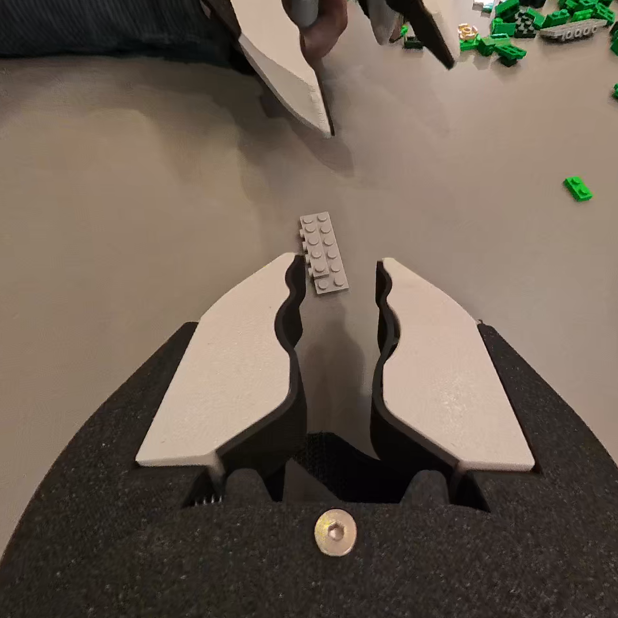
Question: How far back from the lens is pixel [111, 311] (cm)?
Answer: Close to 18.0 centimeters.

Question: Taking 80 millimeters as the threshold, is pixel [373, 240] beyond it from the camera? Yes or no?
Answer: yes

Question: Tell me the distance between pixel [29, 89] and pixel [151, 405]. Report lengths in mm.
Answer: About 292 millimeters.

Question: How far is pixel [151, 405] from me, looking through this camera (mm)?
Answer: Approximately 76 millimeters.

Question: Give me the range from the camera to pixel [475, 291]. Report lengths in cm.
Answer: I'd estimate 17.1 centimeters.

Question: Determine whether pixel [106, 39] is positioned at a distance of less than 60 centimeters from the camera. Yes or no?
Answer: yes

